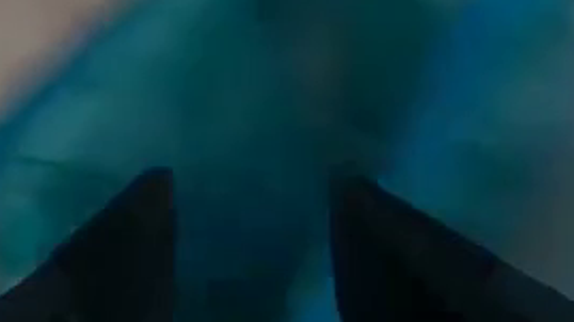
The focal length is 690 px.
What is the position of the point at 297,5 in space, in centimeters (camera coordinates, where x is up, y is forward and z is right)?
(6.8, 30.2, 0.4)

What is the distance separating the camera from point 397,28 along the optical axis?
0.303m

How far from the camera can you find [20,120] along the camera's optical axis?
227 mm

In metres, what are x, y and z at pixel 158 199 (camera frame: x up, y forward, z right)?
(-0.005, 0.096, -0.018)

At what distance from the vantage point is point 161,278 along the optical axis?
3.44 inches

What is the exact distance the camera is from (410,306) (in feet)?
0.261

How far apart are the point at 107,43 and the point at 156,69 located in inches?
0.85

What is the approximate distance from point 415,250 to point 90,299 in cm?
3.6

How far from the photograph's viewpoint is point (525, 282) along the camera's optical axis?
0.076 m

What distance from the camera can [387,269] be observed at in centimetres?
8.4

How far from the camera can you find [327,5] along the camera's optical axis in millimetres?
305

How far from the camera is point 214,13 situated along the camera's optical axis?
276mm

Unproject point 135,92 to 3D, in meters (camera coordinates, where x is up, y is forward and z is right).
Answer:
(0.025, 0.250, -0.056)

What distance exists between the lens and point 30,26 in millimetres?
561
